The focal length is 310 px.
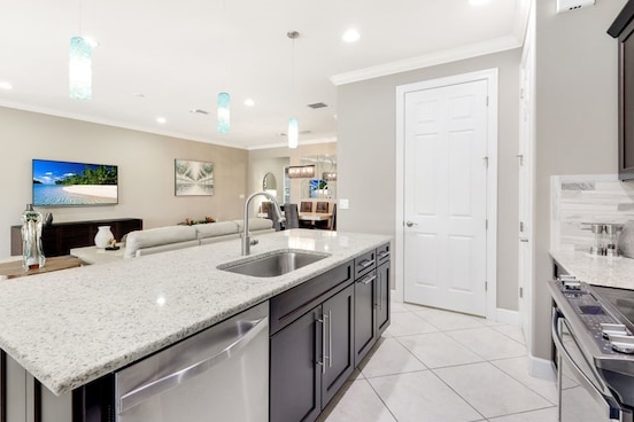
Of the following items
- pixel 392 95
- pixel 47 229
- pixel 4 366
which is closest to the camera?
pixel 4 366

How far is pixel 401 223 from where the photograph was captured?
11.4 feet

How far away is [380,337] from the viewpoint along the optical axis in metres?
2.67

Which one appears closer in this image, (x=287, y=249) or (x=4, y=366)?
(x=4, y=366)

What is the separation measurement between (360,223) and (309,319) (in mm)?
2355

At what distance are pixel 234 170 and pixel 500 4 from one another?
7.34 m

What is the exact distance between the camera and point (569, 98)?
2051mm

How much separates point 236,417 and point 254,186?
28.4ft

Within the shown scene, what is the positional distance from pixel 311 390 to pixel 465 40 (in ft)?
10.5

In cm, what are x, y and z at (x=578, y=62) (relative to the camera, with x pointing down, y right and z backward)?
(-95, 165, -202)

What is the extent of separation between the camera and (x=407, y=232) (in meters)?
3.47

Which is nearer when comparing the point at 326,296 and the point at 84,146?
the point at 326,296

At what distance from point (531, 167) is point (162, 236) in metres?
3.23

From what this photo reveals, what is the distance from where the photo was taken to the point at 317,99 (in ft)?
15.4

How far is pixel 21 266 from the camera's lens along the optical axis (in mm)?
2381

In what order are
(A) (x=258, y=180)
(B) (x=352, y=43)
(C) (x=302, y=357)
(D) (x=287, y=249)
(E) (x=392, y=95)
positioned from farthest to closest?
(A) (x=258, y=180)
(E) (x=392, y=95)
(B) (x=352, y=43)
(D) (x=287, y=249)
(C) (x=302, y=357)

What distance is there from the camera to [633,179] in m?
1.78

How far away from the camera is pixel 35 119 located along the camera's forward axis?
15.3ft

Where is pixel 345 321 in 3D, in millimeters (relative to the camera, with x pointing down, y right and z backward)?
(654, 159, -1848)

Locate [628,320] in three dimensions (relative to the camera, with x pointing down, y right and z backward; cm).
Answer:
(34, 98, -104)

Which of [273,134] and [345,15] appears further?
[273,134]

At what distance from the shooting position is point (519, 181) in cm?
291

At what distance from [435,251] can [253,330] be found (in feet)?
8.78
